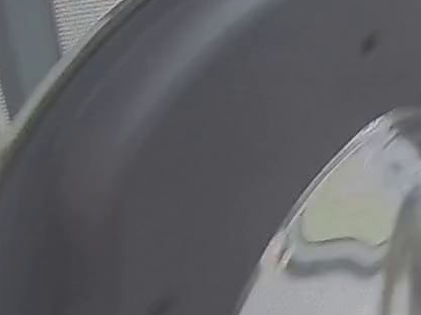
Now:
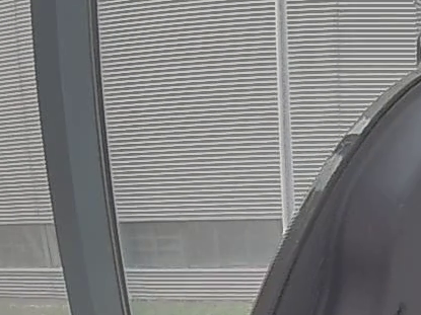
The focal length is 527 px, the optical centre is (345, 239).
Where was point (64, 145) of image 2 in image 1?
[13, 52]
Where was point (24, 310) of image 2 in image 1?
hidden
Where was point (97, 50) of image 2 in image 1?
out of view
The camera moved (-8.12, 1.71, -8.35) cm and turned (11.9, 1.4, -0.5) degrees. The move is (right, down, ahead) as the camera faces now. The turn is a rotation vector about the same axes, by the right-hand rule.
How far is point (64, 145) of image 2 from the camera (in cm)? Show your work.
Same point in image 1: (13, 52)
Lens distortion: too large to triangulate
Estimated depth ≈ 104.5 cm
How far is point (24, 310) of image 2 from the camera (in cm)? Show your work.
Same point in image 1: hidden, so can't triangulate
Estimated depth ≈ 132.5 cm
